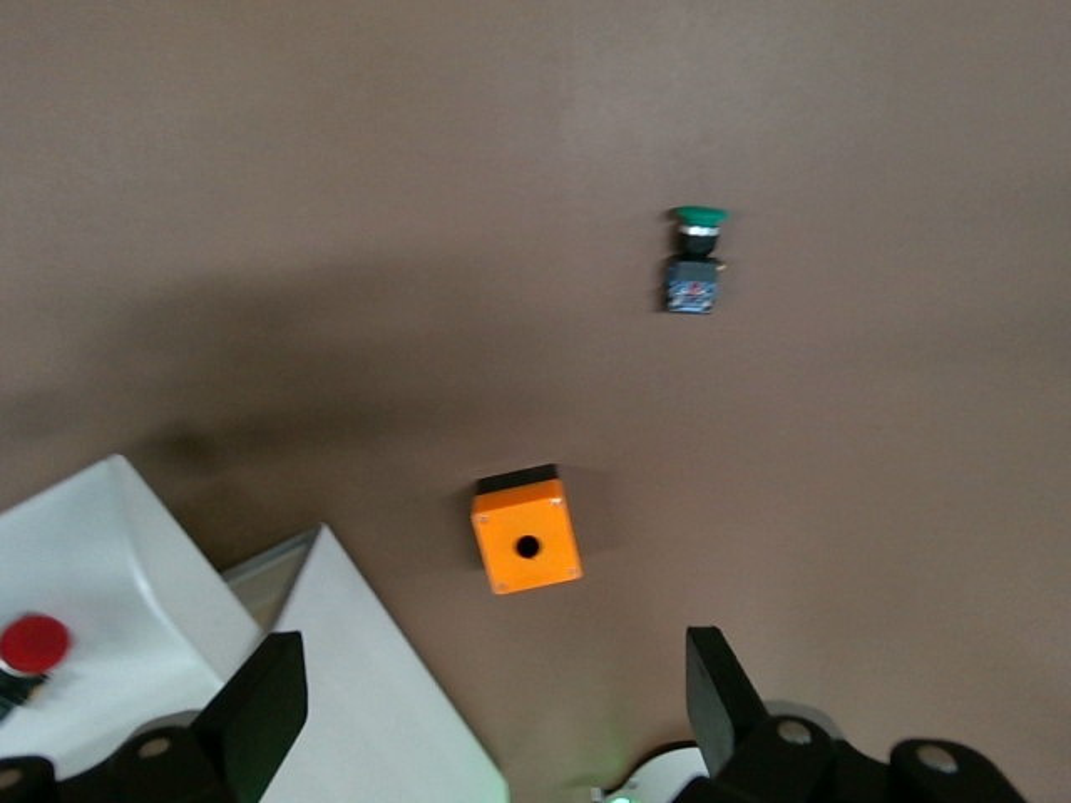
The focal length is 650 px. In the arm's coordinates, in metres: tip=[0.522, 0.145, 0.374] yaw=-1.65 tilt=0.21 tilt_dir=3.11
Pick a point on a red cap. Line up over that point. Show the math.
Red cap: pixel (35, 643)
Going straight down, the gripper lands at: (515, 329)
Error right in the picture ≈ -0.304 m
Error up in the picture ≈ -0.160 m
Picture right, in the arm's axes = (cos(yaw), sin(yaw)) = (cos(-1.65), sin(-1.65)) = (-0.079, -0.997)
Picture up, in the arm's axes = (-sin(yaw), cos(yaw)) = (0.997, -0.079)
Move = error right × picture right + error up × picture up = -0.304 × (-0.079, -0.997) + (-0.160) × (0.997, -0.079) = (-0.136, 0.316) m
Goal = tip + move = (0.522, 0.145) + (-0.136, 0.316) = (0.386, 0.461) m
Length of the move = √((-0.136)² + 0.316²) = 0.344 m
Lined up already (within 0.02 m)? 0.344 ≥ 0.02, so no
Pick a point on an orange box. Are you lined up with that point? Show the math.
Orange box: pixel (522, 526)
Going straight down, the gripper lands at: (515, 329)
Error right in the picture ≈ 0.003 m
Error up in the picture ≈ -0.145 m
Picture right, in the arm's axes = (cos(yaw), sin(yaw)) = (cos(-1.65), sin(-1.65)) = (-0.079, -0.997)
Picture up, in the arm's axes = (-sin(yaw), cos(yaw)) = (0.997, -0.079)
Move = error right × picture right + error up × picture up = 0.003 × (-0.079, -0.997) + (-0.145) × (0.997, -0.079) = (-0.145, 0.008) m
Goal = tip + move = (0.522, 0.145) + (-0.145, 0.008) = (0.377, 0.153) m
Length of the move = √((-0.145)² + 0.008²) = 0.145 m
Lined up (within 0.02 m)? 0.145 ≥ 0.02, so no
